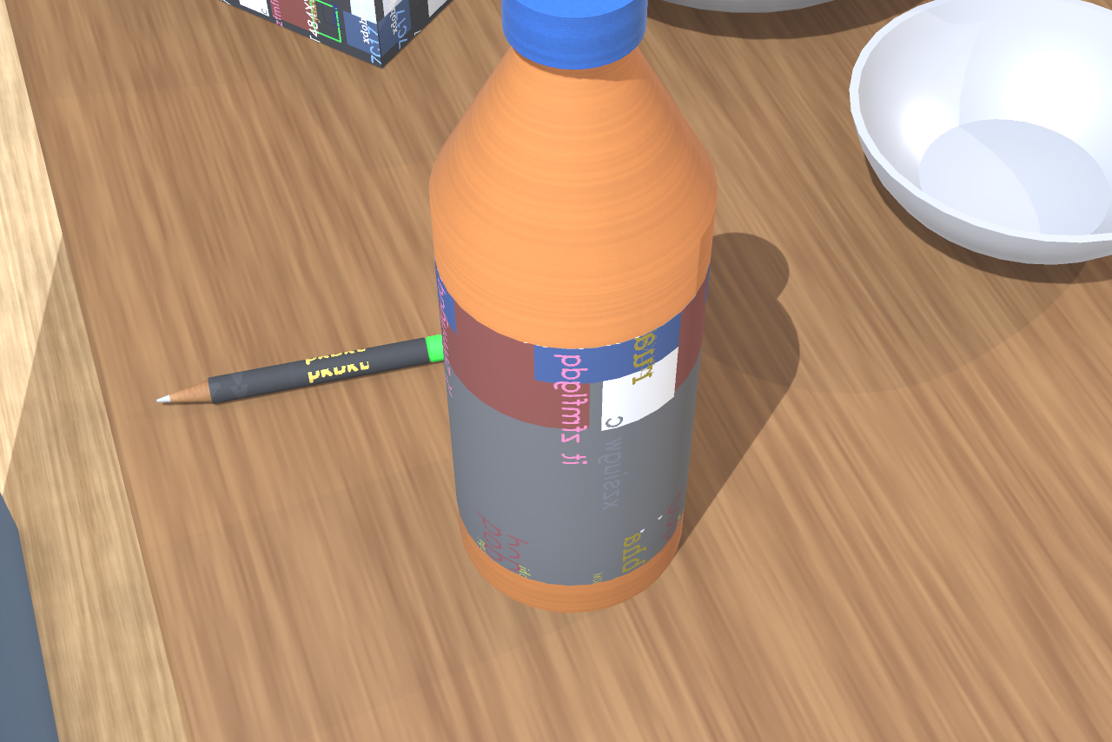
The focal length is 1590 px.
Measured from the camera, the bottle at (572,307) is 35 cm away.
Measured from the camera, pixel (981,9) is 57 cm away.
Measured from the camera, the pen at (312,371) is 50 cm away.
